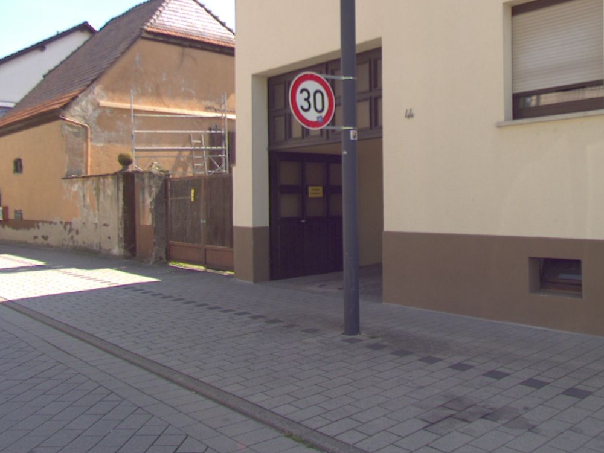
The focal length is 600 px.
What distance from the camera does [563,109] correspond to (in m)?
6.00

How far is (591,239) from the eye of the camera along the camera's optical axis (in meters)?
5.88

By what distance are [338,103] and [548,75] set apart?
7.69 feet

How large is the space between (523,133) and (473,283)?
5.98ft

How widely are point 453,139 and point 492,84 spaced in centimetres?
82

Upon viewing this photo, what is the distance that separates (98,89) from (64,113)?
1284 mm

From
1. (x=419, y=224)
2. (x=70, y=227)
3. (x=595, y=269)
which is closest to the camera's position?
(x=595, y=269)

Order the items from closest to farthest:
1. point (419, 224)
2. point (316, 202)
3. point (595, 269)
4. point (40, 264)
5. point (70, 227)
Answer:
point (595, 269), point (419, 224), point (316, 202), point (40, 264), point (70, 227)

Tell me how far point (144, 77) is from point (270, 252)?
11601 mm

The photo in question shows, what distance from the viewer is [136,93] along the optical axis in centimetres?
2027

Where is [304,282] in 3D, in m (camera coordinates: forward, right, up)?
(10.40, 0.06, -0.92)

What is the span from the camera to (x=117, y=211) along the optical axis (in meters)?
16.0

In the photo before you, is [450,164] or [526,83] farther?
[450,164]

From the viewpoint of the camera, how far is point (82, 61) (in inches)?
941

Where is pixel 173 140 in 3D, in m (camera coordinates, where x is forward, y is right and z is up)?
(21.02, -4.35, 2.87)

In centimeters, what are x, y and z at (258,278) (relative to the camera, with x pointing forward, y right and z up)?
(1092, -75, -90)

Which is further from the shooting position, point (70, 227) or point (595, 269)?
point (70, 227)

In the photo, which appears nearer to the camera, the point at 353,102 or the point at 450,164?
the point at 353,102

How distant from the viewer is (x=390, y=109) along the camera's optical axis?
8.09 m

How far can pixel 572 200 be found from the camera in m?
6.07

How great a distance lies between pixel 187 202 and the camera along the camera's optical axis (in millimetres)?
13555

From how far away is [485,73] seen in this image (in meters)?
6.82

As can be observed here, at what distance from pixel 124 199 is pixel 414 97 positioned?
33.3 ft
